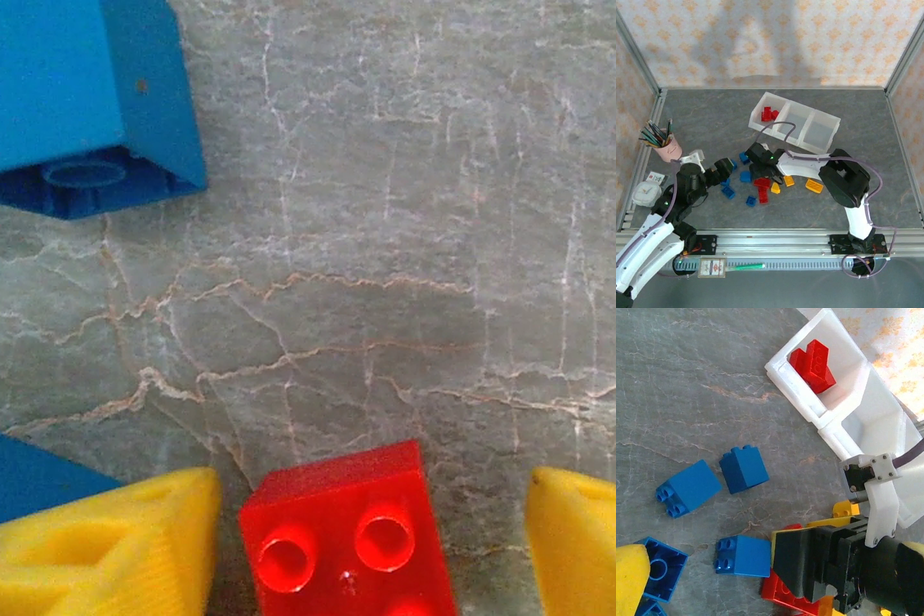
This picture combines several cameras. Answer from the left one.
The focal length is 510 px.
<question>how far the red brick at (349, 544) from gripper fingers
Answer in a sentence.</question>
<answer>Distance from the claw tips to the red brick at (349, 544) is estimated at 0.5 inches.</answer>
